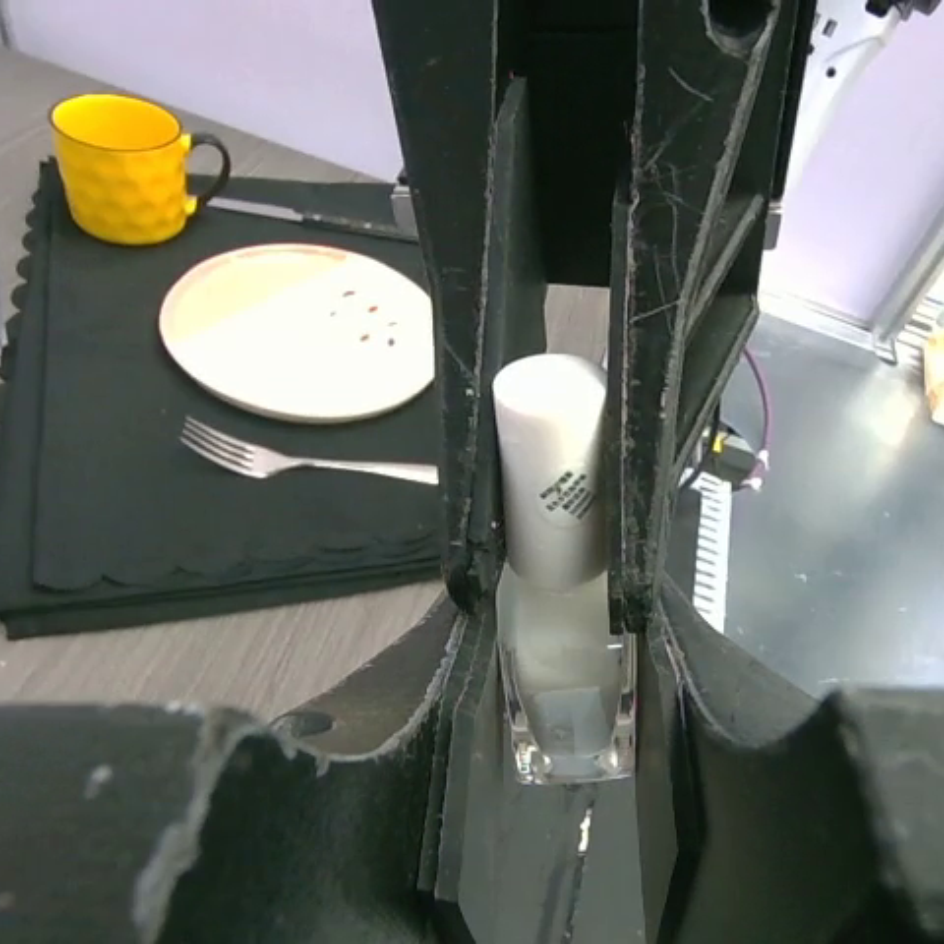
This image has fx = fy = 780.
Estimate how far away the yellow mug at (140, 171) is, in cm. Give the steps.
True size ~ 11.2 cm
Endpoints: (140, 101), (140, 244)
Size in pixels = 244 - 101 = 143 px
Depth = focal length * true size / size in pixels = 780 * 11.2 / 143 = 61.1 cm
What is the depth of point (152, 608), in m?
0.42
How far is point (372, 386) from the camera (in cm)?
57.1
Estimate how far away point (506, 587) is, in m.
0.12
